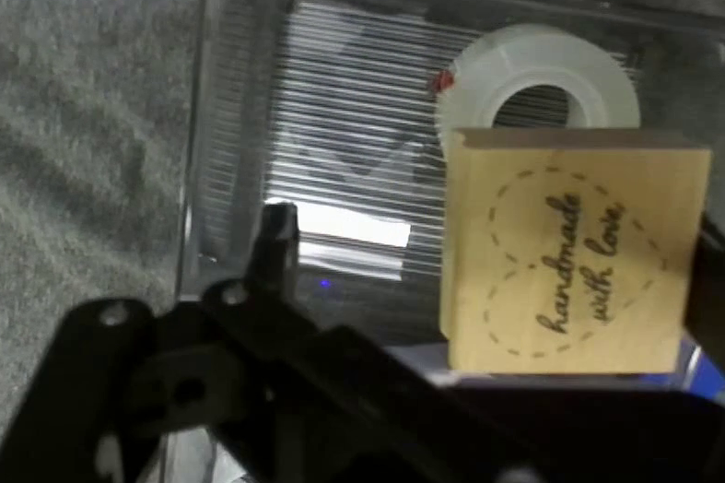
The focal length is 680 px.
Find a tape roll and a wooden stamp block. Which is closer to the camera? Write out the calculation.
Tape roll: at (528, 55), depth ≈ 18.3 cm
Wooden stamp block: at (573, 203), depth ≈ 13.6 cm
Comparison: 13.6 < 18.3
Closer to the camera: wooden stamp block
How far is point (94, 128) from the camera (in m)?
0.211
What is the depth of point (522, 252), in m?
0.138
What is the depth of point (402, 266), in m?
0.220
